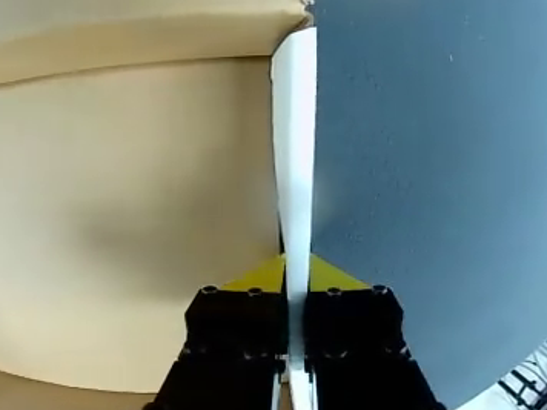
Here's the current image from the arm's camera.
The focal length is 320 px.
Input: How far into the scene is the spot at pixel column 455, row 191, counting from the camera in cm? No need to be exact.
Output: Looks like 13 centimetres.
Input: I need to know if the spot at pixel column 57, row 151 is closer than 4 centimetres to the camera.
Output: No.
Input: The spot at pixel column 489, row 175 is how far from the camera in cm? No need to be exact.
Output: I'd say 14 centimetres.
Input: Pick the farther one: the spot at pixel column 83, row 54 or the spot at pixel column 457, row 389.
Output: The farther one is the spot at pixel column 457, row 389.
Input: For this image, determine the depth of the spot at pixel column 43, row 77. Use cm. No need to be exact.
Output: About 8 centimetres from the camera.
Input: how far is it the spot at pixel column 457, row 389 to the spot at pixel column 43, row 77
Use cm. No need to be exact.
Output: Somewhere around 32 centimetres.
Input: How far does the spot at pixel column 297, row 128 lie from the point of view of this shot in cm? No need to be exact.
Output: 8 centimetres from the camera.
